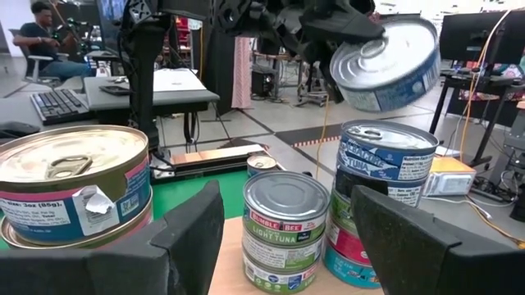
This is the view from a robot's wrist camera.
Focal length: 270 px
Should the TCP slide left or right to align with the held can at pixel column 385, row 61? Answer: Right
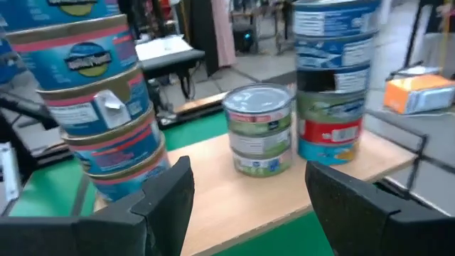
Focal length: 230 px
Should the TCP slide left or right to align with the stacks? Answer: Right
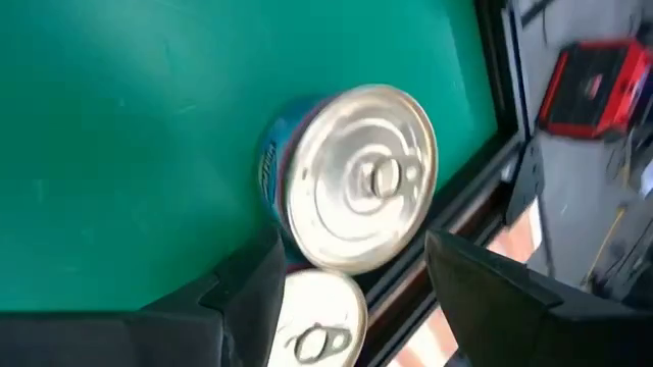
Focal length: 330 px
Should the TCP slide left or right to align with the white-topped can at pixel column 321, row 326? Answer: Left
